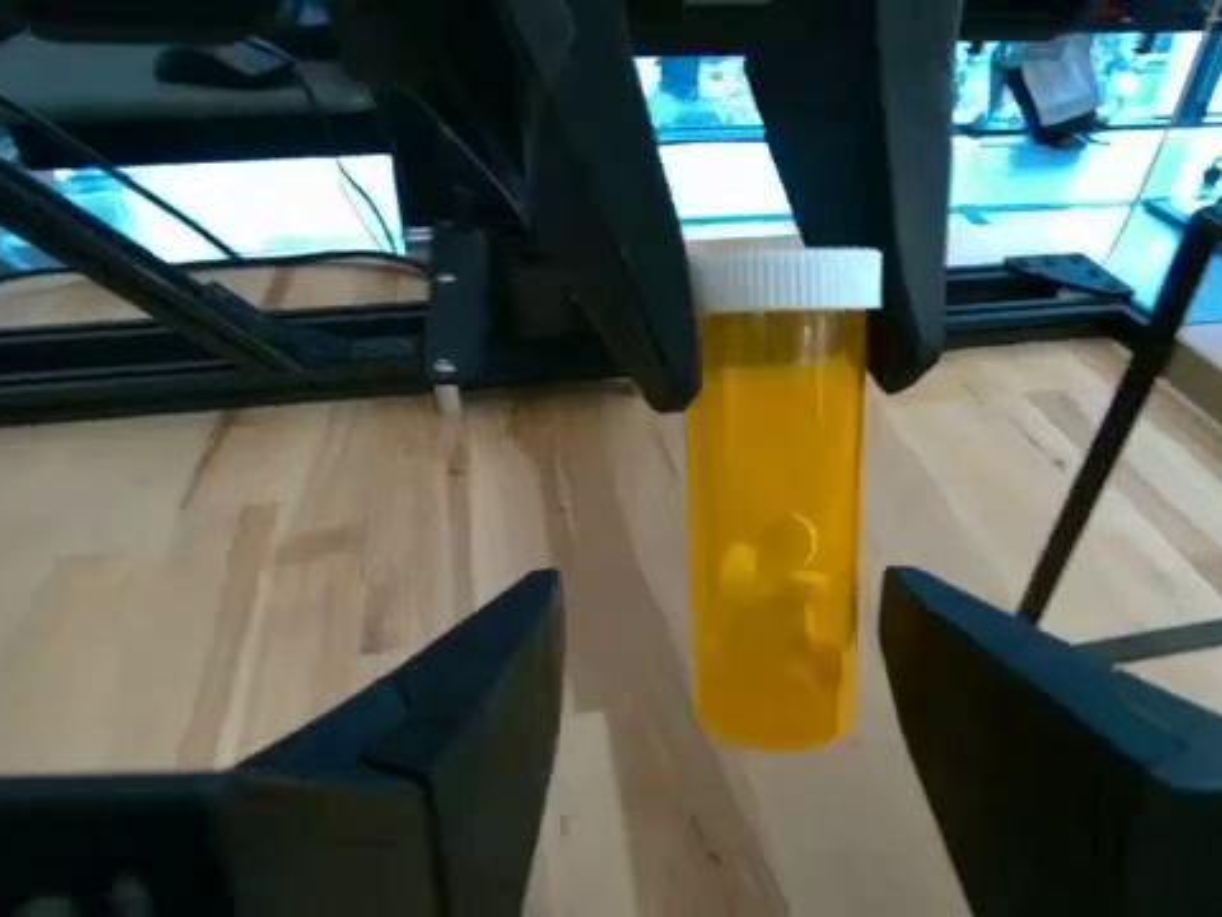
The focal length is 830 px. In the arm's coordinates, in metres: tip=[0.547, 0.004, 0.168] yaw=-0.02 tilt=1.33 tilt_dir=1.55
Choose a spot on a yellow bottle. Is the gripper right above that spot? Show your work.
Yellow bottle: at (782, 485)
Spot straight below the gripper: (736, 600)
Gap right in the image: about 0.004 m
Gap up in the image: about -0.001 m
Image right, in the arm's axes = (cos(yaw), sin(yaw)) = (cos(-0.02), sin(-0.02)) = (1.000, -0.020)
Image up, in the arm's axes = (-sin(yaw), cos(yaw)) = (0.020, 1.000)
Move = gap right * image right + gap up * image up = 0.004 * (1.000, -0.020) + (-0.001) * (0.020, 1.000) = (0.004, -0.001) m
Target = tip + move = (0.547, 0.004) + (0.004, -0.001) = (0.551, 0.003) m
Distance to move = sqrt(0.004^2 + (-0.001)^2) = 0.004 m
Lined up (within 0.02 m)? 0.004 < 0.02, so yes
